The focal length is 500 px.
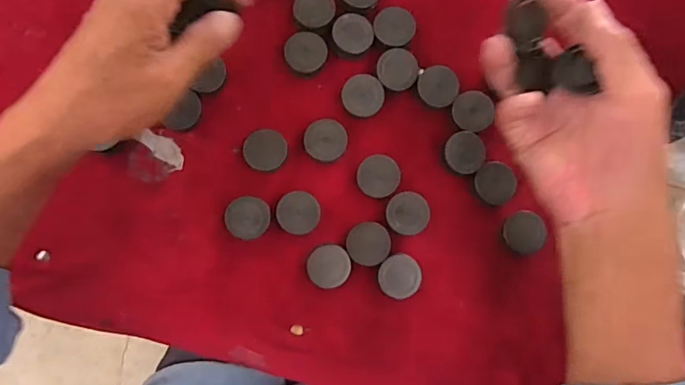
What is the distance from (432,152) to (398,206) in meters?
0.053

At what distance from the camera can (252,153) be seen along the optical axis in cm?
37.5

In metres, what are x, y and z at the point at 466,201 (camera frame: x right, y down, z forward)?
(0.097, 0.007, 0.391)

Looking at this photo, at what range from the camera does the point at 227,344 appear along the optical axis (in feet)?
1.231

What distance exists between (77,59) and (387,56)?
0.718 ft

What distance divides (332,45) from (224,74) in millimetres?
87

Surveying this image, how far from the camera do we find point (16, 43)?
0.396m

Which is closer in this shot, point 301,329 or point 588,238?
point 588,238

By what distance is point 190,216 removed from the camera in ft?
1.251

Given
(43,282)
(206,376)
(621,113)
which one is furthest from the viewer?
(206,376)

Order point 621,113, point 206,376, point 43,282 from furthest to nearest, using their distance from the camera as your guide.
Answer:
point 206,376 → point 43,282 → point 621,113

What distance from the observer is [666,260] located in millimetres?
271

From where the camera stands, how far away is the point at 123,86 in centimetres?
26.1

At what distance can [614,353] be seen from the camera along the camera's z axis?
0.284m

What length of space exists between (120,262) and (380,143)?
0.722ft

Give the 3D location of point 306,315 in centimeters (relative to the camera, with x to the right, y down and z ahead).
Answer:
(-2.8, 9.5, 38.3)

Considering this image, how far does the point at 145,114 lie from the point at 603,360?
297mm

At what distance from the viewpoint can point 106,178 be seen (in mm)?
385

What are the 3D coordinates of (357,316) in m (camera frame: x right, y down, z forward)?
(0.012, 0.097, 0.390)

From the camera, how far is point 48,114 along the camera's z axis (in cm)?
25.6

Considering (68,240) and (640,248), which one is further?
(68,240)

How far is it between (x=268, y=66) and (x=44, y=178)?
0.620 ft

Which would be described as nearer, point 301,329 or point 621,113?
point 621,113
